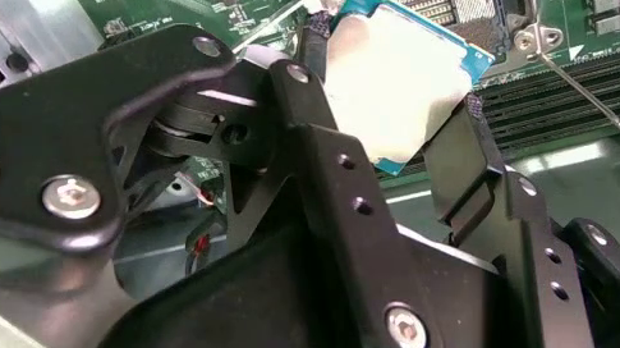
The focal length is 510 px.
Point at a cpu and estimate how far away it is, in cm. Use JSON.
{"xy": [395, 78], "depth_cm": 14.3}
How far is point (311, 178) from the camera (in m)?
0.081
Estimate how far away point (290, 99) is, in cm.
10.1
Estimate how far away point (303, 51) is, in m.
0.128
